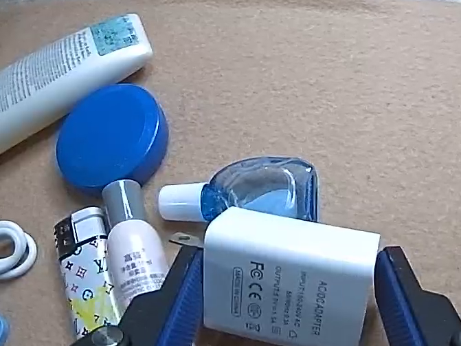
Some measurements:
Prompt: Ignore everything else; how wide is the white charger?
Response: About 4.6cm.

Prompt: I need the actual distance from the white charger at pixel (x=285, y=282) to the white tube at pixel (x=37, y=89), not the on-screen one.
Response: Approximately 13.9cm.

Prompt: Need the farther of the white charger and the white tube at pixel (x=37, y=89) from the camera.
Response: My answer is the white tube.

